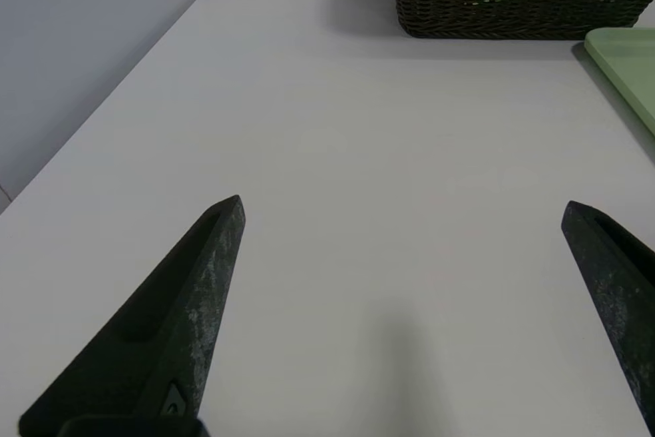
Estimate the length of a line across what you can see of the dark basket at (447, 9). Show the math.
Real size ≈ 23.4 cm
Opposite edges: (397, 10), (643, 10)
Size in the image = 643 - 397 = 246 px
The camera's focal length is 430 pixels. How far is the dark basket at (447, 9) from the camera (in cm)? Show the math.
Distance = focal length * real size / size in the image = 430 * 23.4 / 246 = 40.9 cm
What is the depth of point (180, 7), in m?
0.500
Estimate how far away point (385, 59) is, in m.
0.400
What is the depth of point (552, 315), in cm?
20.4
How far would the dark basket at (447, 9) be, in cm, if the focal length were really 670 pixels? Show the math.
Distance = focal length * real size / size in the image = 670 * 23.4 / 246 = 63.7 cm
